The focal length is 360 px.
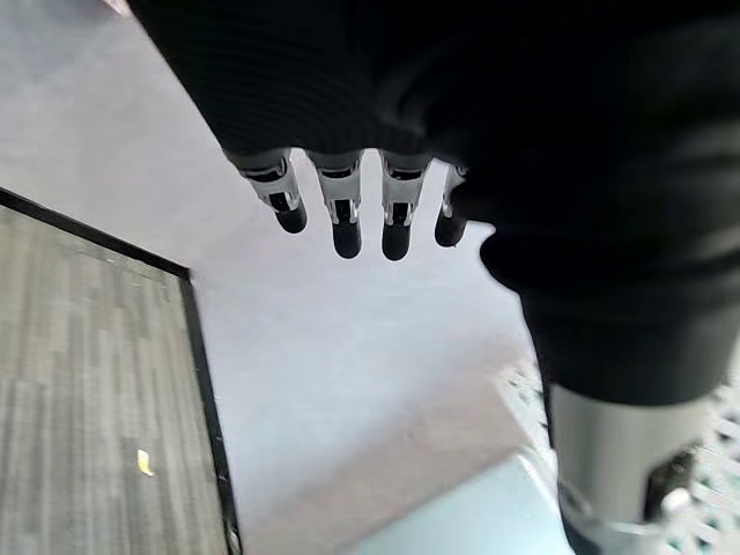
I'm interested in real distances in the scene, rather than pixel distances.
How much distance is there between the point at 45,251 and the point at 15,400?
0.440 m

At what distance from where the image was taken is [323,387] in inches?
31.25

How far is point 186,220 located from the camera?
1.133 metres

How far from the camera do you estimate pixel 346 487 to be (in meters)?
0.700

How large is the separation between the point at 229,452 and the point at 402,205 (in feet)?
2.841

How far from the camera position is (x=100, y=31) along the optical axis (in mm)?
736

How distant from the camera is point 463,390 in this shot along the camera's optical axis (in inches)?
26.62

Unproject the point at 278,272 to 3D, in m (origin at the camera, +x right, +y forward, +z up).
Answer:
(-0.263, 0.961, 0.075)

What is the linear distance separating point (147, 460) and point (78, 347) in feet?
1.035

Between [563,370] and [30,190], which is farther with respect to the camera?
[30,190]

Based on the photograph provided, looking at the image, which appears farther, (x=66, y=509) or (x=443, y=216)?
(x=66, y=509)

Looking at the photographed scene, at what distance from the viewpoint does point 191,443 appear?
89.2 centimetres

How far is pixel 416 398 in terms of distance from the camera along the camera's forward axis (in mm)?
704

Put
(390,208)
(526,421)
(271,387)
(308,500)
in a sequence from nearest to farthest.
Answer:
(390,208), (526,421), (308,500), (271,387)

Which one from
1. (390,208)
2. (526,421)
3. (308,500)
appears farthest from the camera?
(308,500)

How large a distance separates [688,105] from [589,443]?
2.03 inches

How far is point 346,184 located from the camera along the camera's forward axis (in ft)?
0.409

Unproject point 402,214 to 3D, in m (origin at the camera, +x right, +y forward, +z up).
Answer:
(0.012, 0.155, 0.037)

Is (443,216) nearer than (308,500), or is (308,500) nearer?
(443,216)

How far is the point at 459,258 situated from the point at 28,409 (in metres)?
0.908

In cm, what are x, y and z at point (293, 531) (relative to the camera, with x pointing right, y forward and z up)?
(-16.4, 71.4, -45.8)

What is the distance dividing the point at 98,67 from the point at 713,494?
1.361 m

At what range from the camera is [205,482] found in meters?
0.835
